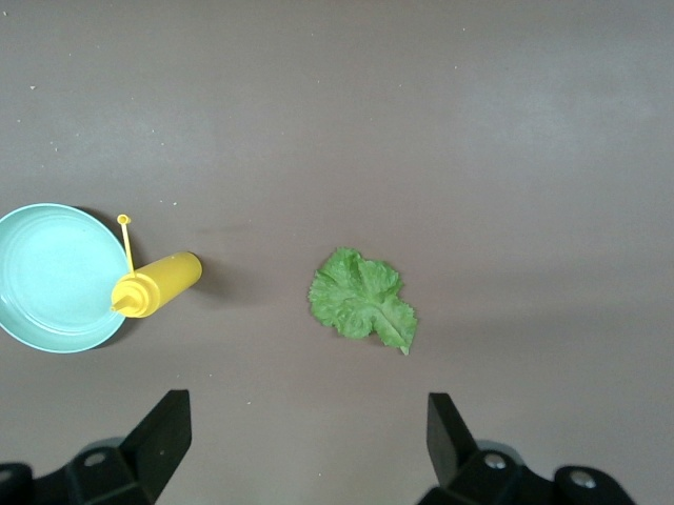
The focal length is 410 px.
**left or right for the lettuce leaf
Answer in a sentence.**
For the lettuce leaf, it's right.

**How far left or right should I steer the arm to line up with the yellow squeeze bottle (m)? Roughly is fine. Answer in a sentence.**
It's 0.18 m to the left.

**How far ahead along the tool axis is the lettuce leaf from the TCP (m)? Roughly is fine. Answer in a sentence.**
It's 0.37 m.

**How far forward along the tool axis does the yellow squeeze bottle sit relative to the gripper's fingertips (m)? Roughly is fine. Tell me briefly.**
Roughly 0.25 m.

